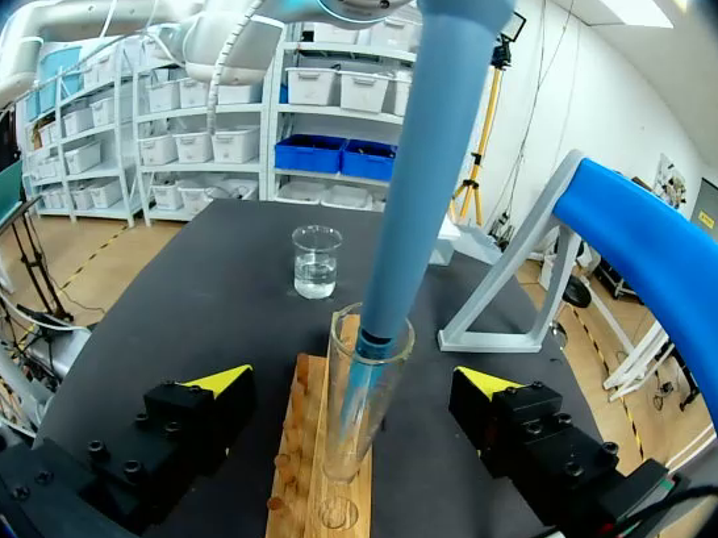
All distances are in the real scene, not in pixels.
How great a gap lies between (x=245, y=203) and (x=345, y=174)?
1.128 meters

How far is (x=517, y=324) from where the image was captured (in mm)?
390

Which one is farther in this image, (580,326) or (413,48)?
(580,326)

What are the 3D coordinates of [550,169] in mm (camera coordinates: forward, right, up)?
(2076, 1837, 965)

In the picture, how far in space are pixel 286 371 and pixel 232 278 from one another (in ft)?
0.611

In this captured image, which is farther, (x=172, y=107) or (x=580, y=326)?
(x=580, y=326)

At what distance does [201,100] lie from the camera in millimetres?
1421

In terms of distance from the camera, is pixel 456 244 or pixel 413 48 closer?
pixel 456 244

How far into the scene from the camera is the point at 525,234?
9.53 inches

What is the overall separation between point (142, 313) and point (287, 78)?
1.747 meters

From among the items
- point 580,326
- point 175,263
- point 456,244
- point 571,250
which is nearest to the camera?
point 571,250

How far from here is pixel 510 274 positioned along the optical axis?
0.861ft

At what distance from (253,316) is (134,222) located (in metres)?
2.541

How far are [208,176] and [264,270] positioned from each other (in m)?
1.966

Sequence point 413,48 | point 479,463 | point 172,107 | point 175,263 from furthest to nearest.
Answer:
1. point 172,107
2. point 413,48
3. point 175,263
4. point 479,463

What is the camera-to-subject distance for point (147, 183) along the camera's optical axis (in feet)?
5.986

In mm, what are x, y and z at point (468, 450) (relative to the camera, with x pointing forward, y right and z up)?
(218, 110, -180)

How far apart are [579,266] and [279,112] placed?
244.5cm

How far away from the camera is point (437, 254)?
1.594 ft

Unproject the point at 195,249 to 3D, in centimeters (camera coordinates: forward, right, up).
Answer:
(43.4, -29.2, 3.6)

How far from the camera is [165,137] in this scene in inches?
58.81

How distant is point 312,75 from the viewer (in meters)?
1.288

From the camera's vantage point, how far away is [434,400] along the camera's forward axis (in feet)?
0.879
